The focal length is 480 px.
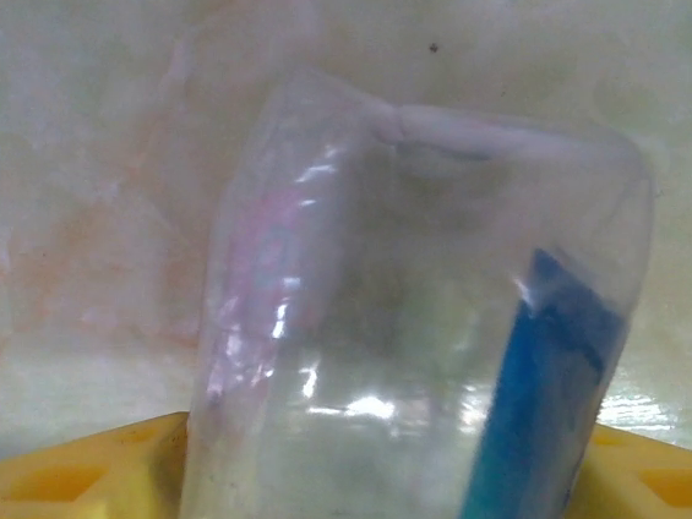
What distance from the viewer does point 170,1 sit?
3.80 inches

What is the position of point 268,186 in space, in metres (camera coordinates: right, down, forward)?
(-0.016, -0.015, 0.102)

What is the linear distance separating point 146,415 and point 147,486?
0.054 m

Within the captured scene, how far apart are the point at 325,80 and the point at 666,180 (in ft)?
0.239

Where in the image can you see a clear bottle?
(376, 332)

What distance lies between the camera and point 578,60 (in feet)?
0.301

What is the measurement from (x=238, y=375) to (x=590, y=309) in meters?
0.078

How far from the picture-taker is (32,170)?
0.355 feet

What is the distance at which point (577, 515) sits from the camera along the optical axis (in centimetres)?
7.4

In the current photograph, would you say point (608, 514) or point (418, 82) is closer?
point (608, 514)

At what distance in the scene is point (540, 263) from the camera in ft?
0.323

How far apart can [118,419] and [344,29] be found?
107 millimetres

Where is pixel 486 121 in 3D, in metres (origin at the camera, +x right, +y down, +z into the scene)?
(0.028, -0.028, 0.096)

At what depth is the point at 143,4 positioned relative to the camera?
0.319 ft

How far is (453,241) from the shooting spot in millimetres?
99

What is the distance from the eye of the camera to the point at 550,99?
94 mm

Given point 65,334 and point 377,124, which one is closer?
point 377,124
